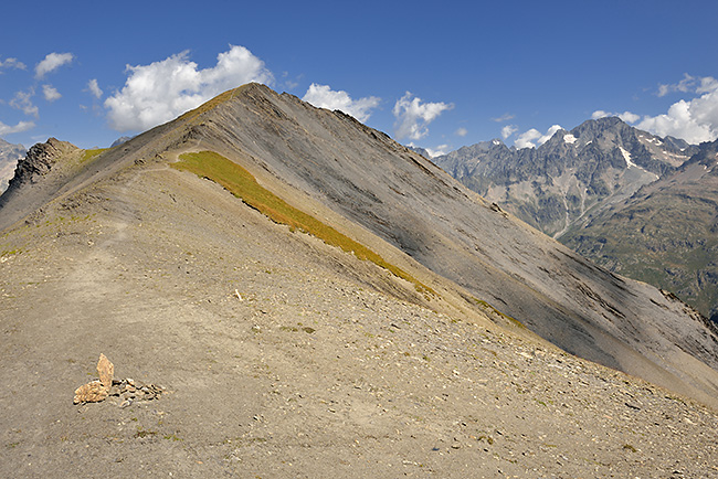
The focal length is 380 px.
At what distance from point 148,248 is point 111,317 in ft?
29.8

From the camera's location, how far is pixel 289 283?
87.5 feet

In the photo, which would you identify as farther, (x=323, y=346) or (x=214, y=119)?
(x=214, y=119)

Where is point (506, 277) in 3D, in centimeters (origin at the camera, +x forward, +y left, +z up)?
(7606, -2940, -760)

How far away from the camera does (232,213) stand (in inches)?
1548

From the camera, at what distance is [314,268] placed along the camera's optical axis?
1344 inches

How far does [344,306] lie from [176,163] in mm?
34591

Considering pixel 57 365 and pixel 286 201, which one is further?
pixel 286 201

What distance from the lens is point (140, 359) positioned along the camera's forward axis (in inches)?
590

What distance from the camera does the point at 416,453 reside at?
13555 millimetres

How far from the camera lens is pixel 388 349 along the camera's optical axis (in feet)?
68.1

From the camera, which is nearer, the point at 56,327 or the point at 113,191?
the point at 56,327

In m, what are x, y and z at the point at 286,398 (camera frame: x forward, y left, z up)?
(14.69, 2.79, -6.14)

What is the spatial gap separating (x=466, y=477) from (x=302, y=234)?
3224cm

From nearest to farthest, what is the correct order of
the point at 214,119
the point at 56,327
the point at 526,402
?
the point at 56,327, the point at 526,402, the point at 214,119

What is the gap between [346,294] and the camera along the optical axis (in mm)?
27734

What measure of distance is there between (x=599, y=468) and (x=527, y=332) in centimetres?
4475

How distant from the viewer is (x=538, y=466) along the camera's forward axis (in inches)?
578

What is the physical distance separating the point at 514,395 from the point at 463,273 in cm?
5366

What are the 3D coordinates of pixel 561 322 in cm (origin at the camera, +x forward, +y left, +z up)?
(6938, -3685, -1516)

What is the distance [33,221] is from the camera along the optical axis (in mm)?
28281

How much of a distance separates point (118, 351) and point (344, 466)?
10.00 metres

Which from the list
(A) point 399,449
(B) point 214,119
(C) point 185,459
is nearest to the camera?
(C) point 185,459
